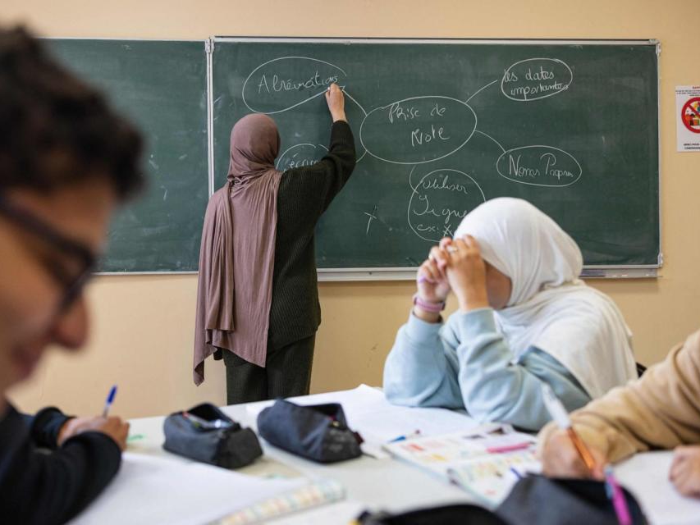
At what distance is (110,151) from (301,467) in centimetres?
90

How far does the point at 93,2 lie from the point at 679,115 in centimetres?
305

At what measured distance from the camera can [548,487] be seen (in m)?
0.93

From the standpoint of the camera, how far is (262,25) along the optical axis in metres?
3.47

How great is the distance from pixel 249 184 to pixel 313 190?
28 centimetres

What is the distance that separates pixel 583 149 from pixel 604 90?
0.33 m

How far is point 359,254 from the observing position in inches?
139

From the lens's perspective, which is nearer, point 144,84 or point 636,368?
point 636,368

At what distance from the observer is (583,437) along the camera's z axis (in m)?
1.24

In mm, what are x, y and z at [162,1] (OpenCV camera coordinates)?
(-926, -1288, 3434)

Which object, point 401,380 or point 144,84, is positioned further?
point 144,84

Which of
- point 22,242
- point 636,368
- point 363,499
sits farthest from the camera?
point 636,368

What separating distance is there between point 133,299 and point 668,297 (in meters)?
2.78

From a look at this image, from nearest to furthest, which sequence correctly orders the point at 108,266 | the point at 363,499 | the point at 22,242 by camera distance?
the point at 22,242
the point at 363,499
the point at 108,266

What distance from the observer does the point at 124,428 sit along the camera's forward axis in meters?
1.37

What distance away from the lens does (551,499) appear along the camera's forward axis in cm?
91

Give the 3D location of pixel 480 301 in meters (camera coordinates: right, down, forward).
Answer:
(0.30, 0.09, 1.62)

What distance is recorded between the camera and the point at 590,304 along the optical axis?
1635mm

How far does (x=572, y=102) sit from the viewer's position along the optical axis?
142 inches

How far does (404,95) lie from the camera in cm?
353

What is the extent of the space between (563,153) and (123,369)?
98.2 inches

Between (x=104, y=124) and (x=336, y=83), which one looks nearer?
(x=104, y=124)

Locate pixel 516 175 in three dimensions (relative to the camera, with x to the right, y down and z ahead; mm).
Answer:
(861, -452, 3592)
